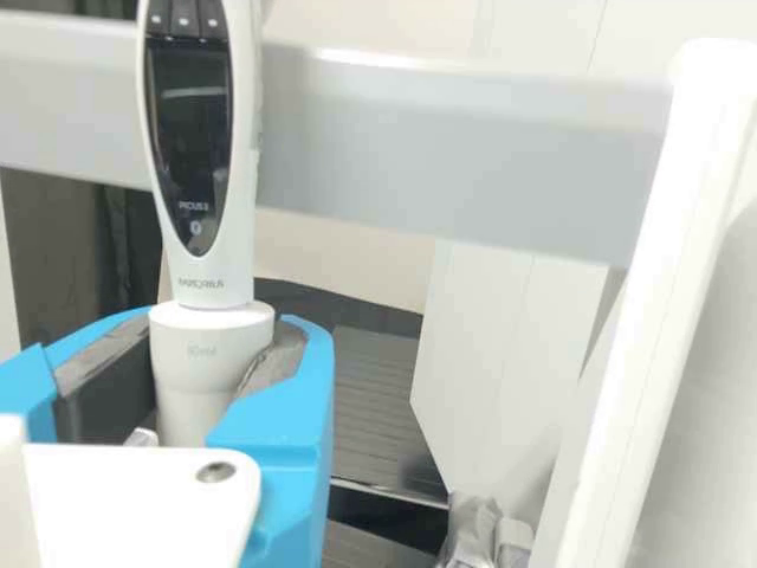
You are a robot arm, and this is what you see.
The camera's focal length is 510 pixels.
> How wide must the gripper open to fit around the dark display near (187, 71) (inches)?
Around 0.6 in
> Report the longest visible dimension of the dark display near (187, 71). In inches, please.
Around 1.6 in
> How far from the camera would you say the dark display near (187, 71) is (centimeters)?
Around 10.0 cm
